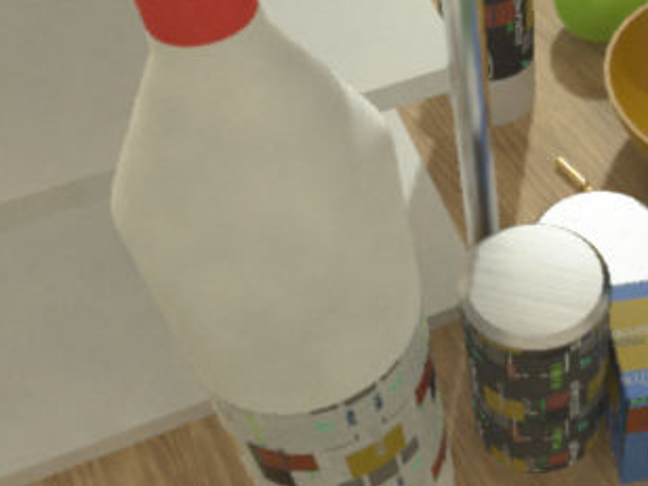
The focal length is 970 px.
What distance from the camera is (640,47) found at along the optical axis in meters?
0.60

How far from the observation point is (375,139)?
0.30 m

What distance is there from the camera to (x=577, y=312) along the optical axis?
389 millimetres

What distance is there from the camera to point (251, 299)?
0.974ft

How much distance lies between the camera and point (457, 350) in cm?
53.1

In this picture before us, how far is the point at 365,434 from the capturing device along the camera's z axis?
0.37m

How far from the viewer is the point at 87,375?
1.811 feet

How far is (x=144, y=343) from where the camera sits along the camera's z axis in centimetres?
55.8

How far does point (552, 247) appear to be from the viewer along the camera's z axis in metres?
0.41
